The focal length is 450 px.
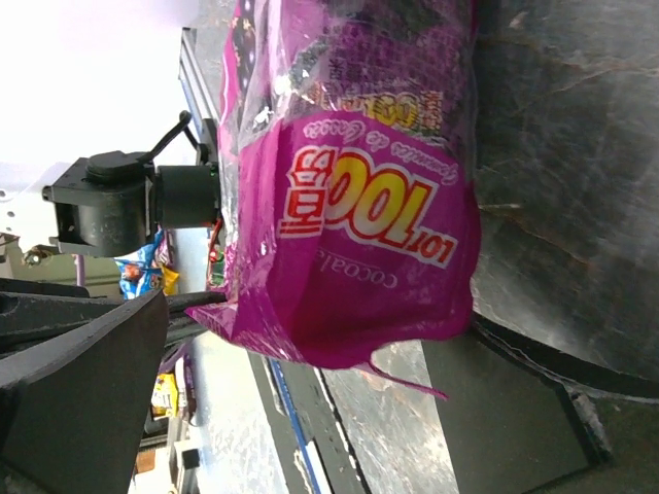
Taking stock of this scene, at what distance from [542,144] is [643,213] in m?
0.034

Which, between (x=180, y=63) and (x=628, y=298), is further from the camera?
(x=180, y=63)

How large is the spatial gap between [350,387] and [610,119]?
18.0 centimetres

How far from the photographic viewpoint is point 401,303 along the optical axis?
10.5 cm

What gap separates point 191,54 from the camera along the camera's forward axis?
1.874ft

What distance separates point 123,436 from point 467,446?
0.279ft

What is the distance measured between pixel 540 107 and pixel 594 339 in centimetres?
6.8

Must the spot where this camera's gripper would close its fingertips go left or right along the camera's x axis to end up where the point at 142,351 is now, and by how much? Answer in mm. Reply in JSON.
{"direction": "left", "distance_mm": 39}

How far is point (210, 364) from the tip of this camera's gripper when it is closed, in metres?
0.481

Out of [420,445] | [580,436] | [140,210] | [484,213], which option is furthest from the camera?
[140,210]

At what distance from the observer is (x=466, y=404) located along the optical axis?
0.110 m

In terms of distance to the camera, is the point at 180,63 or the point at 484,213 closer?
the point at 484,213

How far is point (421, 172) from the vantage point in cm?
10.4

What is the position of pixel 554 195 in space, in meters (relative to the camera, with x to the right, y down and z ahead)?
(0.065, -0.015, 0.133)

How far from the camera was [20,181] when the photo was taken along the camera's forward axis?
0.354 m

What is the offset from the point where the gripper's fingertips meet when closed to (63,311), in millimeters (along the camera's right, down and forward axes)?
(-87, 7, 10)

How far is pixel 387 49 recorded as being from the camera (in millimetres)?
109

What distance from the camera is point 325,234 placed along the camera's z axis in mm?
101

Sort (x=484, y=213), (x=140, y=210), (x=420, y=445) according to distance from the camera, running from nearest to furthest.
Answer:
(x=484, y=213) → (x=420, y=445) → (x=140, y=210)

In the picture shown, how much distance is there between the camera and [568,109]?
0.421ft

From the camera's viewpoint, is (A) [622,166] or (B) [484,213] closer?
(A) [622,166]

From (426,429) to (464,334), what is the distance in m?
0.099

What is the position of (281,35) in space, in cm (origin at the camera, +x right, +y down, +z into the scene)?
(-1.2, -5.2, 10.8)

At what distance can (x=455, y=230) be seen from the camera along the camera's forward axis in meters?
0.106

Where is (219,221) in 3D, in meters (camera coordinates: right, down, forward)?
(-0.106, -0.024, 0.422)

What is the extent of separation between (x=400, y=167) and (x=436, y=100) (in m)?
0.022

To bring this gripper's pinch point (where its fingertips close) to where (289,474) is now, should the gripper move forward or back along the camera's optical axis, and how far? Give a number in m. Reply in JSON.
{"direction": "forward", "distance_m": 0.188}
